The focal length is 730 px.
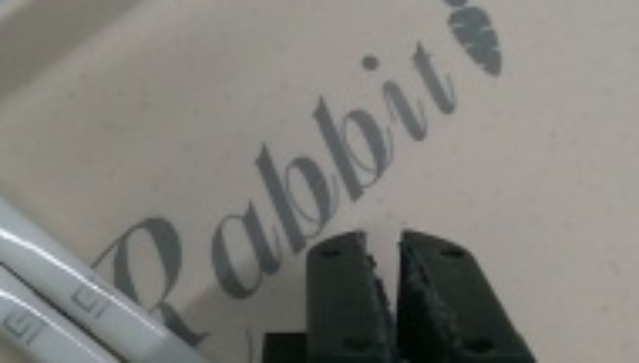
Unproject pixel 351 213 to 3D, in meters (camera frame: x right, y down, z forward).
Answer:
(0.005, 0.006, 0.125)

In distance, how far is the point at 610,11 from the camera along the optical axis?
0.15 meters

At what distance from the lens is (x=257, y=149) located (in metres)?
0.13

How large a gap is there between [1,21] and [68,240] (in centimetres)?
3.6

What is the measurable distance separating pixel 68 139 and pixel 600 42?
0.10 metres

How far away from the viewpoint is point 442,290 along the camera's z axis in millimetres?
83

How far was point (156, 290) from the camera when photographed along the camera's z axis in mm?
116

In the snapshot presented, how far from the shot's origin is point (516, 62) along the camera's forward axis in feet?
0.46

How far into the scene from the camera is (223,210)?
0.401ft

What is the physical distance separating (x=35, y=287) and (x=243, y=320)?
3.3 centimetres

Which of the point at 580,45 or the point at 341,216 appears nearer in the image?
the point at 341,216

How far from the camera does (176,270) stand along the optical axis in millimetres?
117

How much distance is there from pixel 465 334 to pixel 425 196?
0.184ft

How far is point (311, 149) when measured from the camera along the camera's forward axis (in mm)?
129

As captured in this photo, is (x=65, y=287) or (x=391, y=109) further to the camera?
(x=391, y=109)

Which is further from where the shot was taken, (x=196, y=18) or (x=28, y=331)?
(x=196, y=18)

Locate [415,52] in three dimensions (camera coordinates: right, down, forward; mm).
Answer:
(18, -24, 139)

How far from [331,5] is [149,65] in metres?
0.04

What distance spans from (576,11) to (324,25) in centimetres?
5.1

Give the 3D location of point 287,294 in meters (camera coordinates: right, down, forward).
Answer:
(-0.005, 0.019, 0.118)

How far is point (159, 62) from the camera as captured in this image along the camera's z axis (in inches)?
5.15
